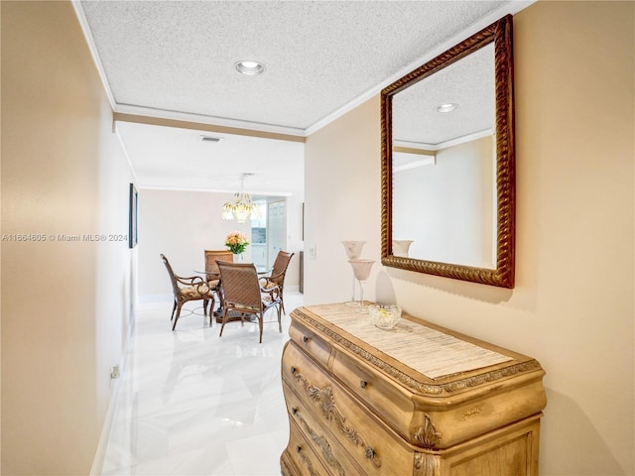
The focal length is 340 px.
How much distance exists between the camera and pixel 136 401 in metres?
2.70

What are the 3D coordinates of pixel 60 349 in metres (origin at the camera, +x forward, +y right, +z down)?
(1.22, -0.91, 0.39)

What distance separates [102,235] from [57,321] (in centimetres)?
106

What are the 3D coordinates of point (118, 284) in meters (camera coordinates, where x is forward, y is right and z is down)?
(3.09, -1.78, 0.41)

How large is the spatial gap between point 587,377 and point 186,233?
678cm

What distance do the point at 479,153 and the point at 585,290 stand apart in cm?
66

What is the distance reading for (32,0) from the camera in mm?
935

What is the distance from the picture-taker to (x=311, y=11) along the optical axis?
4.46ft

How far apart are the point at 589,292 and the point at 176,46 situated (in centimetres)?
195

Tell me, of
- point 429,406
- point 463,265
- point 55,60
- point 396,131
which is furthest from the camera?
point 396,131

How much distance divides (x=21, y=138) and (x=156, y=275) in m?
6.26

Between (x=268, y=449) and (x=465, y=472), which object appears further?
(x=268, y=449)

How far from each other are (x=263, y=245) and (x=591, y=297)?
27.1ft

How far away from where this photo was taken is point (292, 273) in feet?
25.3

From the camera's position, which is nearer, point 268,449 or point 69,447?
point 69,447

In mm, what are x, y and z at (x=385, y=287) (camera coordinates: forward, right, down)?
(2010, 396, 286)

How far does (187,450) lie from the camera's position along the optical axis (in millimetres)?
2109

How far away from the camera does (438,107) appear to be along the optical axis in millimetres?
1691

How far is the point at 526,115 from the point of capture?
4.16 feet

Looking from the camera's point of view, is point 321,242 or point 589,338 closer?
point 589,338

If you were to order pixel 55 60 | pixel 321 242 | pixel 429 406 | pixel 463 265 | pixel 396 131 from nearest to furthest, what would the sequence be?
pixel 429 406 < pixel 55 60 < pixel 463 265 < pixel 396 131 < pixel 321 242

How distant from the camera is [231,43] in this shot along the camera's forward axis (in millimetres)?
1594

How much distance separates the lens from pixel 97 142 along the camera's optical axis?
6.29 ft
